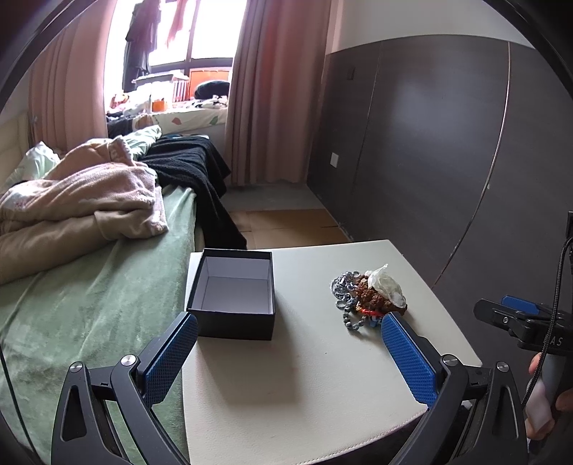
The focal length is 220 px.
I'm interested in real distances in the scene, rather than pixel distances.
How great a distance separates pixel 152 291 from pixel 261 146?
1459 millimetres

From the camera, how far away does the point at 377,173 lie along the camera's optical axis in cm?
97.7

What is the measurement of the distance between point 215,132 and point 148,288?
1470 millimetres

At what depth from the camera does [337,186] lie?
4.466 ft

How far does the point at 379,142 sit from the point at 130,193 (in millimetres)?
1037

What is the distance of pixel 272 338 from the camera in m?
0.274

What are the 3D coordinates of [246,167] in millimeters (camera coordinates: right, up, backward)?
(-316, 612, -1565)

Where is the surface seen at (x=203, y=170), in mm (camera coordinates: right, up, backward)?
(-332, 305, -780)

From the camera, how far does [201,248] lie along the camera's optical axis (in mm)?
716

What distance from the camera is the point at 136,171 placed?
44.9 centimetres

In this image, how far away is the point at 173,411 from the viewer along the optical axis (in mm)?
172

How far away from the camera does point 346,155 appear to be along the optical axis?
1.223m

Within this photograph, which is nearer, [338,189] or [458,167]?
[458,167]

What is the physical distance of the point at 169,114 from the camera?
123.8 centimetres

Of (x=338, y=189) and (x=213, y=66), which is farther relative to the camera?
(x=213, y=66)

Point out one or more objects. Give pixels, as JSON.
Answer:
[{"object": "gray-blue bead string", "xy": [344, 286]}]

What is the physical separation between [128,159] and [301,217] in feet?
3.593
